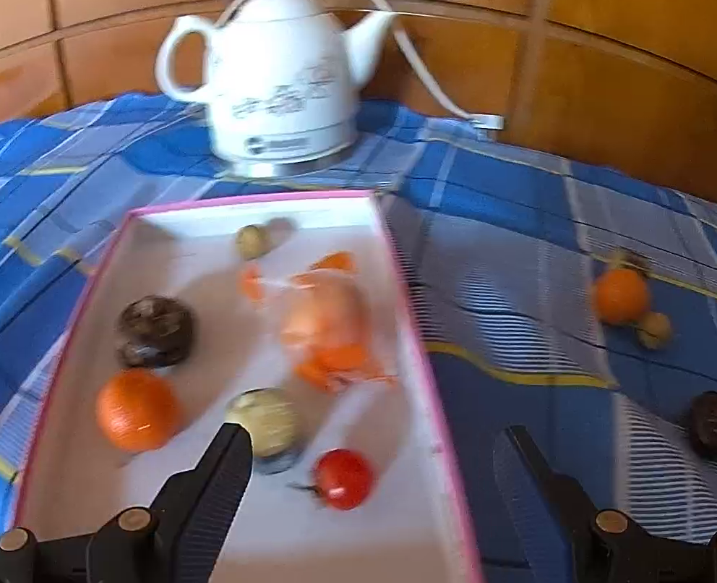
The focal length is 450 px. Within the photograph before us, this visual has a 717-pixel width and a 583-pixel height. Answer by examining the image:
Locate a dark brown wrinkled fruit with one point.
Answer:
(155, 330)

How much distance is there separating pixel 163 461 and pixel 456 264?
0.228 m

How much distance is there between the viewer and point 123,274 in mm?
281

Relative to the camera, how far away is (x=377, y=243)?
28.8cm

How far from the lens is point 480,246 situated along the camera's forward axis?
1.086ft

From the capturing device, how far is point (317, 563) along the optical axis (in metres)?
0.157

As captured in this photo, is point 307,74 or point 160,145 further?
point 160,145

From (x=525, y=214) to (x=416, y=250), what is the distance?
0.423ft

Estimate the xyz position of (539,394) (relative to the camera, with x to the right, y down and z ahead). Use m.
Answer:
(0.100, 0.057, 0.228)

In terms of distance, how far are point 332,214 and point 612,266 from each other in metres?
0.219

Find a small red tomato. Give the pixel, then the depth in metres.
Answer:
(343,479), 0.166 metres

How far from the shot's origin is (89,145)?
506 mm

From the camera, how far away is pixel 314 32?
35.2 centimetres

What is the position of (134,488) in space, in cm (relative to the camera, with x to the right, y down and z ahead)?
(-10.6, 9.1, 17.5)

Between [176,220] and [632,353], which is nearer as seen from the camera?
[632,353]

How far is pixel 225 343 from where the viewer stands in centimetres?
24.7

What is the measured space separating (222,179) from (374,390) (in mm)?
278

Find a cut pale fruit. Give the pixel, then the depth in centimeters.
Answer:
(267,424), 18.0 centimeters

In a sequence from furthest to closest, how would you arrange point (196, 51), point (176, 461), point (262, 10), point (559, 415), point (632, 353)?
point (196, 51)
point (262, 10)
point (632, 353)
point (559, 415)
point (176, 461)

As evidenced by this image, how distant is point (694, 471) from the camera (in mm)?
173
